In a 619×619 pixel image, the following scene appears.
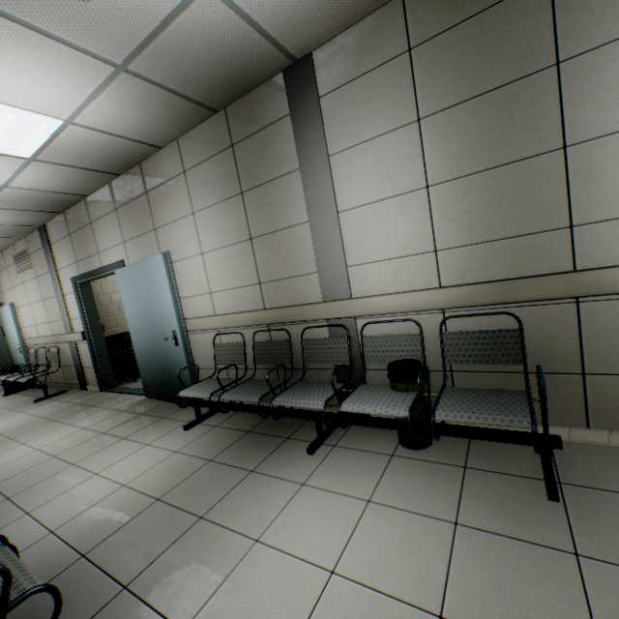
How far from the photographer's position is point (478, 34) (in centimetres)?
203

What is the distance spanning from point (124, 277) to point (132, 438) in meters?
2.31

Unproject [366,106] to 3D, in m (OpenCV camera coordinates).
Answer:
(0.45, -1.62, 2.48)

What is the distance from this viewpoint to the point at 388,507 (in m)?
1.87

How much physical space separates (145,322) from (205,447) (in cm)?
226

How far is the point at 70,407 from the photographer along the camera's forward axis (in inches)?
205

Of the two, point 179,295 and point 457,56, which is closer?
point 457,56

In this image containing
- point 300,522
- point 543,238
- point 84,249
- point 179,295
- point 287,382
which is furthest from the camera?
point 84,249

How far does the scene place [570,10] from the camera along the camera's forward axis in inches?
70.7

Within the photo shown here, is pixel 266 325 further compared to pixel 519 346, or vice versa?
pixel 266 325

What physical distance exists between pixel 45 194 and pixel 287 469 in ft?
16.9

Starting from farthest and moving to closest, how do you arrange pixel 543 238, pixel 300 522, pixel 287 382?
pixel 287 382, pixel 543 238, pixel 300 522

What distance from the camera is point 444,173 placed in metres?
2.28

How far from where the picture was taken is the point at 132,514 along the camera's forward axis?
2.22 meters

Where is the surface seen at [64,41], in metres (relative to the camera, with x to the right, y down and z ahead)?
(-1.66, -1.82, 2.10)

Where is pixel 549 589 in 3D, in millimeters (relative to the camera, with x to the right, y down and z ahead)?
(998, 1163, 1285)

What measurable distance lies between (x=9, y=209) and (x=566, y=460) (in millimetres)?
7393

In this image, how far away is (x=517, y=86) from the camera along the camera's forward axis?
198cm

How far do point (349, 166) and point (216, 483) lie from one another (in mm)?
2791

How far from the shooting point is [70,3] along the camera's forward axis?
184cm

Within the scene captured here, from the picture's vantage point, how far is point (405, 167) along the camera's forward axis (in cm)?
241

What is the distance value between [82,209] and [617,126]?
21.0ft

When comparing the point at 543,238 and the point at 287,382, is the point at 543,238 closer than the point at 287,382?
Yes
